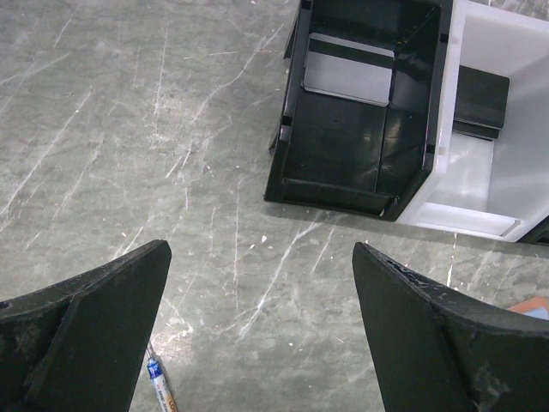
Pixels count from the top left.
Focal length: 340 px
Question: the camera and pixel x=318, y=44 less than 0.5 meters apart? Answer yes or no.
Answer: Yes

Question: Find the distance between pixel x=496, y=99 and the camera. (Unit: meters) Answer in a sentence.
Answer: In camera coordinates, pixel x=496, y=99 has a depth of 0.337 meters.

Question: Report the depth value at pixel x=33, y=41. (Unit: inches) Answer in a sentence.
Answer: Pixel x=33, y=41 has a depth from the camera of 11.8 inches.

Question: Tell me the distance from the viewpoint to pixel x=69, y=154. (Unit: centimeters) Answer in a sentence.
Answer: The range from the camera to pixel x=69, y=154 is 29.9 centimeters.

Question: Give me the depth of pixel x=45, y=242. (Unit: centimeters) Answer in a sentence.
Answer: Along the camera's viewing axis, pixel x=45, y=242 is 29.4 centimeters out.

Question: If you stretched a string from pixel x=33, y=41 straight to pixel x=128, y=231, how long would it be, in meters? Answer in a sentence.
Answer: The real-world distance between pixel x=33, y=41 and pixel x=128, y=231 is approximately 0.191 meters.

